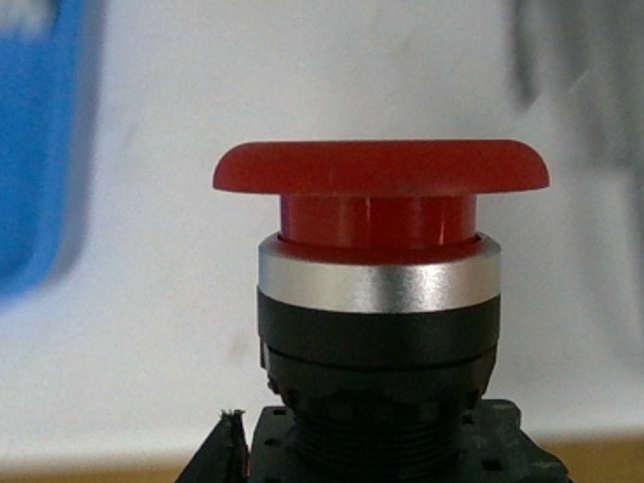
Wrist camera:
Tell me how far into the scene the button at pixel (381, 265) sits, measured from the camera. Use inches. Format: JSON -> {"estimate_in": 2.9}
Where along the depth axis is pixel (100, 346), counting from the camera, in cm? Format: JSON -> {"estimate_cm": 39.3}
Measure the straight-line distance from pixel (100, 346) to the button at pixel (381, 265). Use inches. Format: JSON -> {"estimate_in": 13.8}
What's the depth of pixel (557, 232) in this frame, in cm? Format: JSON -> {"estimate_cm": 40.9}
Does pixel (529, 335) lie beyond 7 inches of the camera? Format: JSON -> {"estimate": true}
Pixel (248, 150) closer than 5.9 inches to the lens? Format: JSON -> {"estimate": true}
